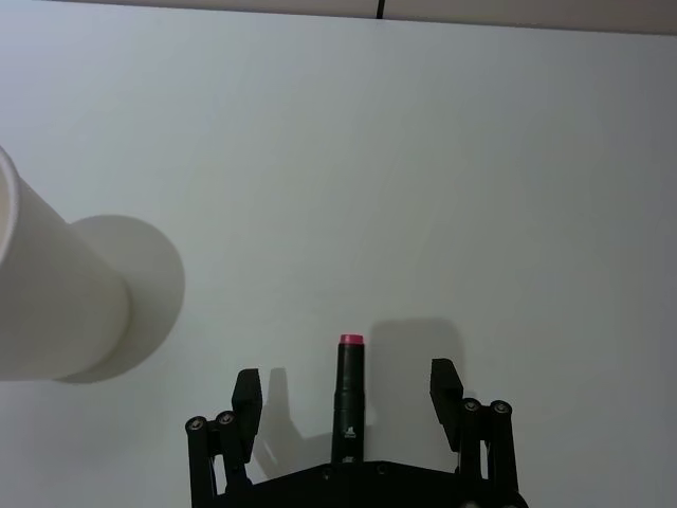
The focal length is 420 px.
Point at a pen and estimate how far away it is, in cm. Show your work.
Location: (349, 394)
Edges: (334, 398), (365, 399)
Size in the image = sqrt((365 - 334)^2 + (399 - 398)^2) = 31 px
Actual size: about 1.5 cm
Depth = focal length * actual size / size in the image = 420 * 1.5 / 31 = 20.3 cm
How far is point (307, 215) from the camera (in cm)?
24.7
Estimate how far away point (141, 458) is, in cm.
20.5
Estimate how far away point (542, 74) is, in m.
0.290
